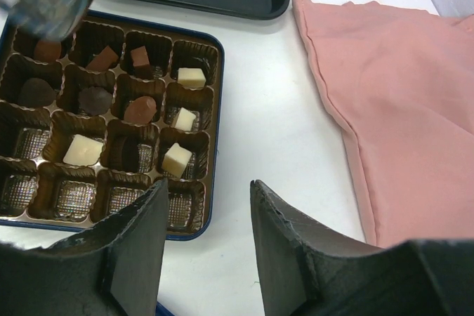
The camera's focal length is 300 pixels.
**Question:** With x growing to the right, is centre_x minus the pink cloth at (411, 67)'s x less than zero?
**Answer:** Yes.

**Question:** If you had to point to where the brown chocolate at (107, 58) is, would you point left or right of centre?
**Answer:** Left.

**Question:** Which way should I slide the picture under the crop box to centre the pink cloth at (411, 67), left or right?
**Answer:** Left.

